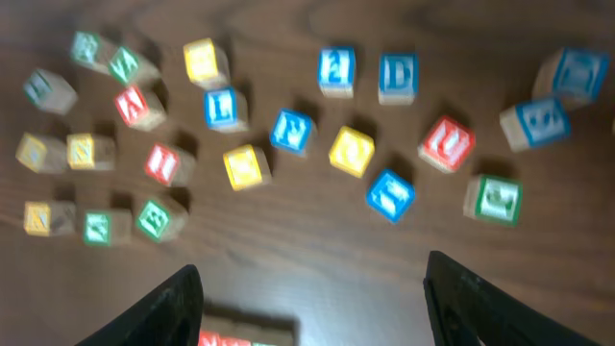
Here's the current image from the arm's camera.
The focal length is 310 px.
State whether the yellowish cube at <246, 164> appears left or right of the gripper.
The lateral correction needed for the yellowish cube at <246, 164> is to the left.
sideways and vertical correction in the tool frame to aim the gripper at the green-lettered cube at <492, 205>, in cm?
The sideways and vertical offset from the gripper's axis to the green-lettered cube at <492, 205> is 14 cm to the right and 5 cm down.
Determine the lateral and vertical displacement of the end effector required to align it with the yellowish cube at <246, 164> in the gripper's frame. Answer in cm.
The in-plane displacement from the gripper axis to the yellowish cube at <246, 164> amounts to 5 cm to the left and 4 cm down.
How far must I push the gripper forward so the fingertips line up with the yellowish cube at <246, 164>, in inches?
Along where the gripper points, the separation between its tips and the yellowish cube at <246, 164> is 7 in.
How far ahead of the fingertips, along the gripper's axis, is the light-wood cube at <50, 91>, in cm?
Counting only the direction the gripper points, the light-wood cube at <50, 91> is ahead of the jaw tips by 26 cm.
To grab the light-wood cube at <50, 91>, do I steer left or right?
To reach the light-wood cube at <50, 91>, the hand has to go left.
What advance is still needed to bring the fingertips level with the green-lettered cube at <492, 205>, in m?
The along-axis distance from the fingertips to the green-lettered cube at <492, 205> works out to 0.13 m.
